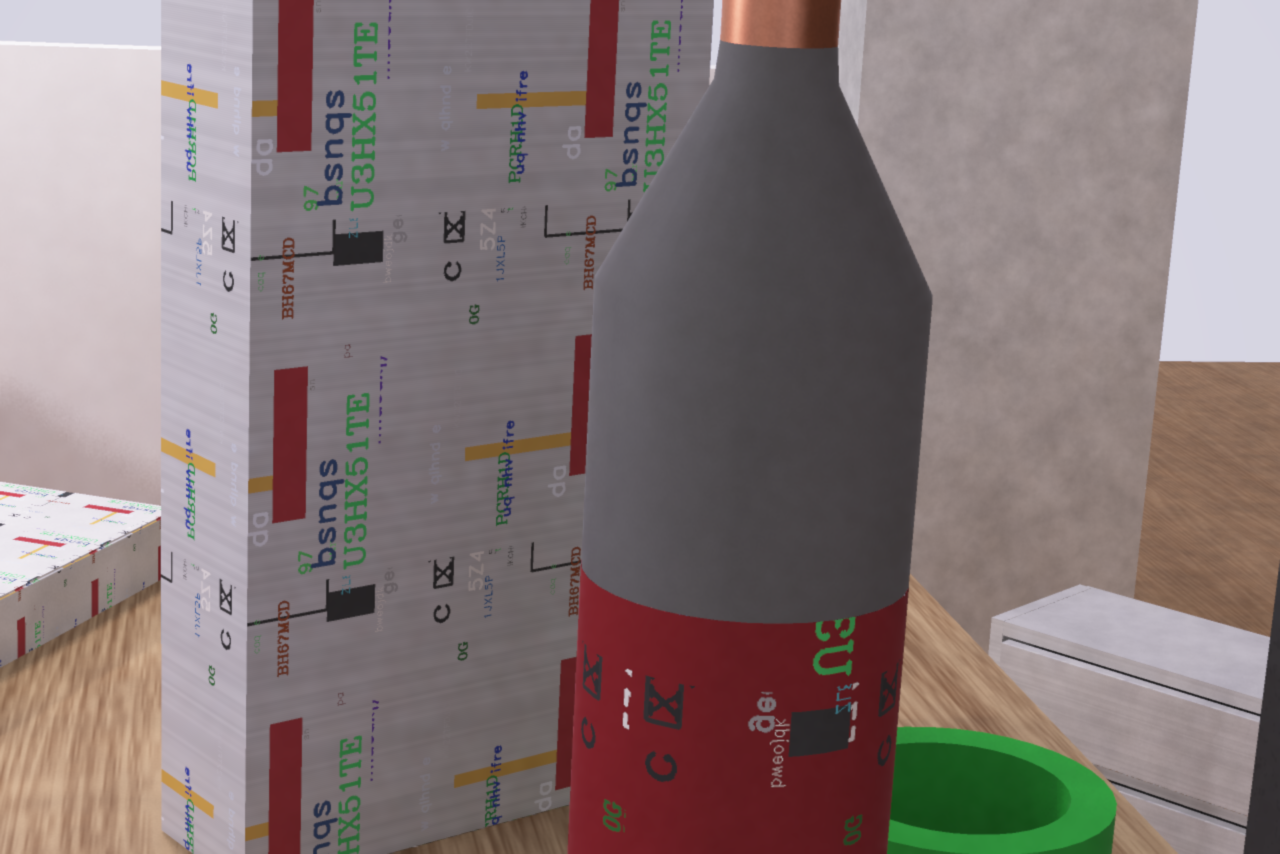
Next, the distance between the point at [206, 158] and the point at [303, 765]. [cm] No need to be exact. ~20cm
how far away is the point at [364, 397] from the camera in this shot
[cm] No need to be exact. ~74cm
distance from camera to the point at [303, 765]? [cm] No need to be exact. ~76cm
